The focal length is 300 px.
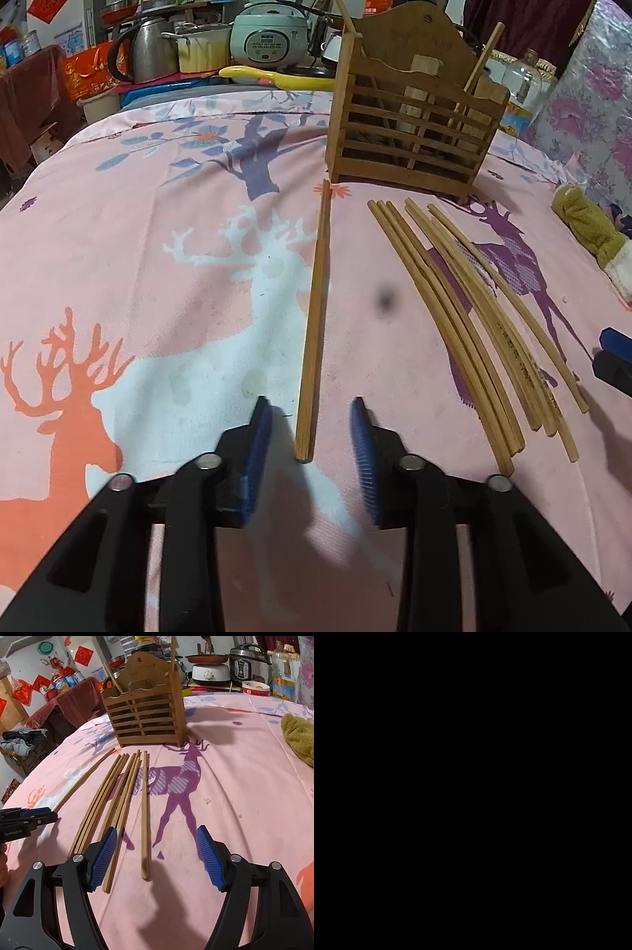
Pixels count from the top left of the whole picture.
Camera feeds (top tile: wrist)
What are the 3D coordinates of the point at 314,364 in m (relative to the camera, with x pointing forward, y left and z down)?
(0.139, 0.001, 0.023)

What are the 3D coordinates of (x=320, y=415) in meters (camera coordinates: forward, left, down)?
(0.125, -0.002, 0.043)

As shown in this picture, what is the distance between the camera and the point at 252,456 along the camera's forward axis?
7.9cm

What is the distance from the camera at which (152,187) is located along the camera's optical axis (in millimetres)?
208

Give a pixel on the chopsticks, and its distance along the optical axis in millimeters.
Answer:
[465,331], 161 millimeters

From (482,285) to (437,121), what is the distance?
0.145 m

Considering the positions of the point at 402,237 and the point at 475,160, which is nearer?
the point at 402,237

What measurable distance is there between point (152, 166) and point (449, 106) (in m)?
0.275

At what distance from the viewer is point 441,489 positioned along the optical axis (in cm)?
6.2

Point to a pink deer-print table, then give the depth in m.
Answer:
(115, 272), 0.154 m

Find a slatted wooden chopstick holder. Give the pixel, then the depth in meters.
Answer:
[413, 130], 0.210 meters

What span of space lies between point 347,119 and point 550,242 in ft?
0.873

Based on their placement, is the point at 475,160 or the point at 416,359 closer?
the point at 416,359

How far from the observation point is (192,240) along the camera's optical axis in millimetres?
175

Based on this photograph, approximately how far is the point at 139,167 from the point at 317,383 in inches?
10.51

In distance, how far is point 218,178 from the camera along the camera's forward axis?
22.1 centimetres

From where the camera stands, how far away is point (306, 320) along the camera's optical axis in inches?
6.00

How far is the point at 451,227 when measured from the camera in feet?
0.731

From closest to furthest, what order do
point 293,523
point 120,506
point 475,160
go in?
point 120,506 < point 293,523 < point 475,160

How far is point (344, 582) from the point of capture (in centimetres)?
8.3
